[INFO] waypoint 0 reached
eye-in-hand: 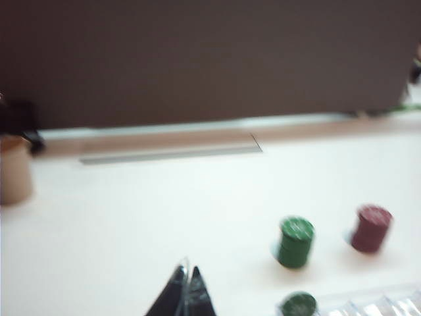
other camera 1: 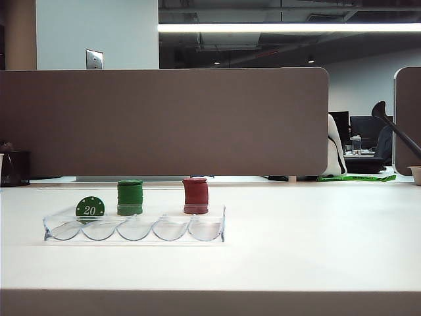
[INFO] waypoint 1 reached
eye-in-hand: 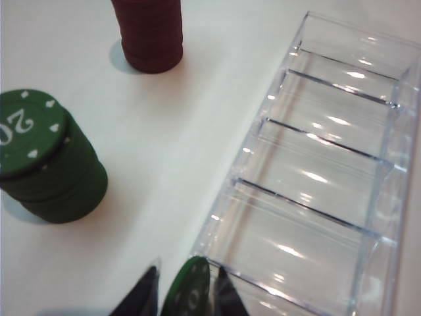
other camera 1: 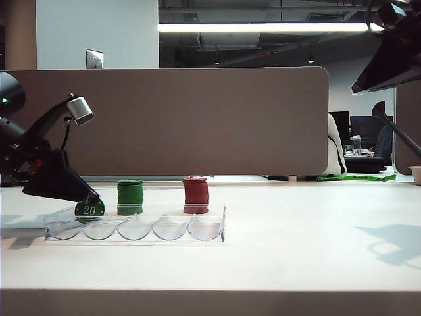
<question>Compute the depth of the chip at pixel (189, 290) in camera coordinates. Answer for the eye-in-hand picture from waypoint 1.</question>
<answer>106 mm.</answer>
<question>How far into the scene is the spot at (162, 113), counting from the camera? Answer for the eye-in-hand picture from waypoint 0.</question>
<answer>697 mm.</answer>
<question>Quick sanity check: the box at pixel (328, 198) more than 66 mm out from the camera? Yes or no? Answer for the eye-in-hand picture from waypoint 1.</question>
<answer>Yes.</answer>
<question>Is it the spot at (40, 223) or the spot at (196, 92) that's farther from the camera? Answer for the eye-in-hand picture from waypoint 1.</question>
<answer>The spot at (196, 92).</answer>
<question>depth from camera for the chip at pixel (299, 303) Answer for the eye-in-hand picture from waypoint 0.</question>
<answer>295 mm.</answer>
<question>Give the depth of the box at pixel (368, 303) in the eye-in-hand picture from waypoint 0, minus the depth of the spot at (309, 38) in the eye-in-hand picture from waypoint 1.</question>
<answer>108 mm.</answer>
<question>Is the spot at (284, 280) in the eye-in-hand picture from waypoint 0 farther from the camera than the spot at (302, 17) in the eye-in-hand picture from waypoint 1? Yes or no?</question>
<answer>Yes.</answer>
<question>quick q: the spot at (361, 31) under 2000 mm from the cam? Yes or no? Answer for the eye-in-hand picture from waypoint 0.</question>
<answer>Yes.</answer>
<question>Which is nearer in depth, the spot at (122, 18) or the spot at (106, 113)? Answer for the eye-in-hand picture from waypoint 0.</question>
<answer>The spot at (122, 18).</answer>
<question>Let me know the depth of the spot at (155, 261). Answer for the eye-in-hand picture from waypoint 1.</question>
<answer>140 mm.</answer>
